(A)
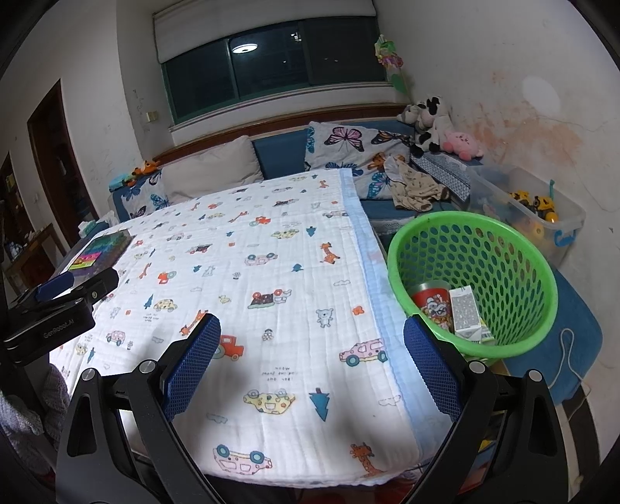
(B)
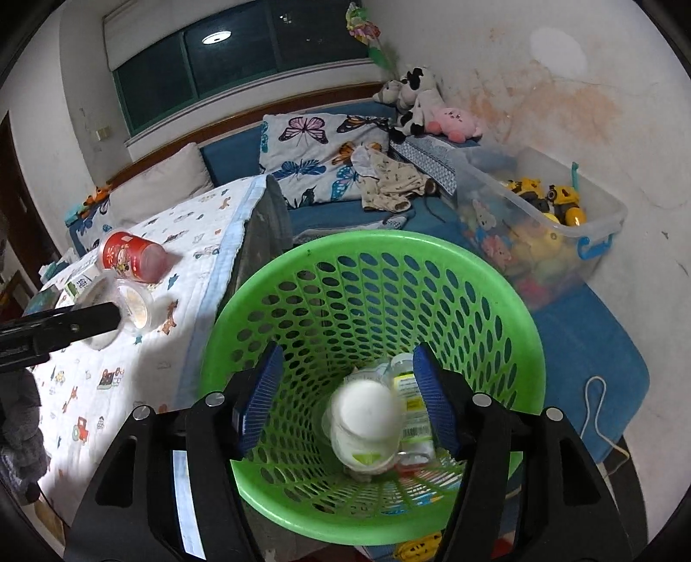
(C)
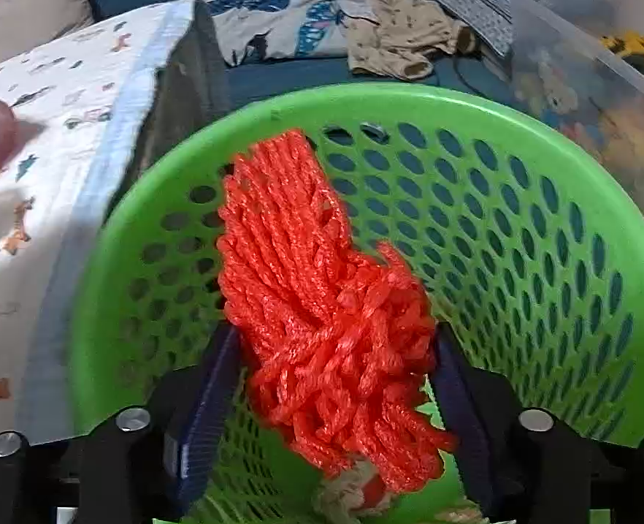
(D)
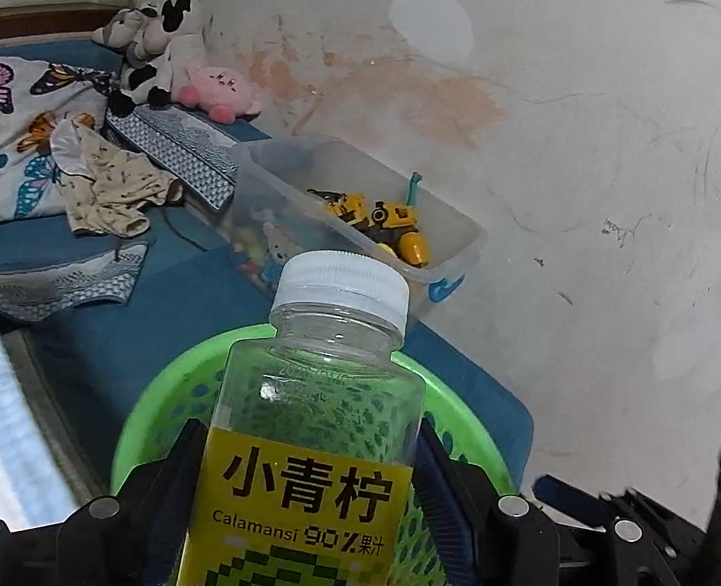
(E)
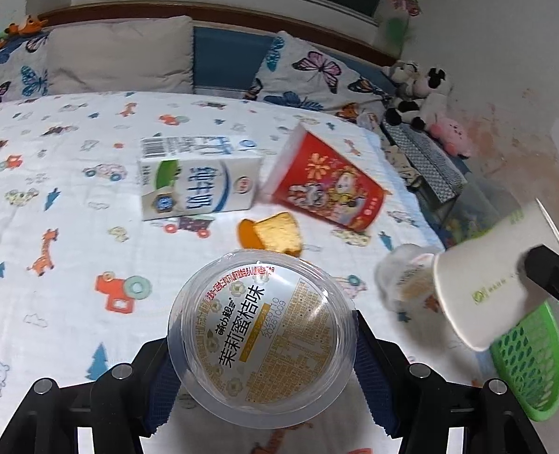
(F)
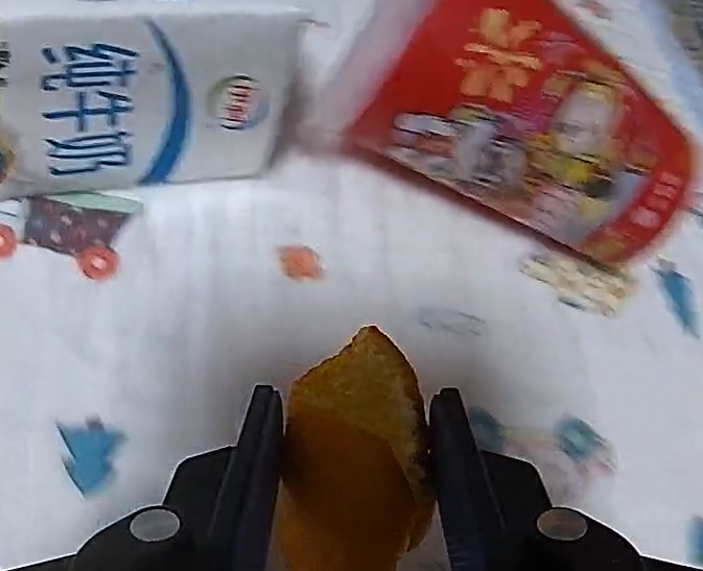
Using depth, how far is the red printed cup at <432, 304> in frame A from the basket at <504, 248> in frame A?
172 millimeters

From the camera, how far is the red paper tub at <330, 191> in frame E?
268 millimeters

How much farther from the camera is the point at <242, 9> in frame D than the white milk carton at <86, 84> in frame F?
784 millimeters

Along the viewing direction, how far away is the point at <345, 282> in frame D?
112 millimeters

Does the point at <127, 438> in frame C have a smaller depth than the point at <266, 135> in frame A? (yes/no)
Yes

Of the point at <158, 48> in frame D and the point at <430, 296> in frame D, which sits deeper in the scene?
The point at <158, 48> in frame D

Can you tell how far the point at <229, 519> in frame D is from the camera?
83 millimeters

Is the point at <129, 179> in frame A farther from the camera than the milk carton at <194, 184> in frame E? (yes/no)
Yes

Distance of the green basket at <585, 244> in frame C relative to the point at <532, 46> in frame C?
522 millimeters

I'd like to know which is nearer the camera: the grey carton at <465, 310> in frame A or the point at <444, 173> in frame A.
The grey carton at <465, 310> in frame A

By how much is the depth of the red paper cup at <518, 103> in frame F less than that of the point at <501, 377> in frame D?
718 millimeters

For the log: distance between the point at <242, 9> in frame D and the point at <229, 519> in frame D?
1213 millimeters

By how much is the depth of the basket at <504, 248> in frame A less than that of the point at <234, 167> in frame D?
492 millimeters

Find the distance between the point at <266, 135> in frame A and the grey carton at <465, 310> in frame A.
1525 millimeters

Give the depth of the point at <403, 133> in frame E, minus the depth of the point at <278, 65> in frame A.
-472 millimeters

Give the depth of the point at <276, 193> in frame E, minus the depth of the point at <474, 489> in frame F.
187 millimeters

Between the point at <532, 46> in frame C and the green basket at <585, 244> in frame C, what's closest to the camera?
The green basket at <585, 244> in frame C

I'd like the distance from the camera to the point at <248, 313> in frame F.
170 millimeters

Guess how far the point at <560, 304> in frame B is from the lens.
484 millimeters

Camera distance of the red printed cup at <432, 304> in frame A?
327 millimeters

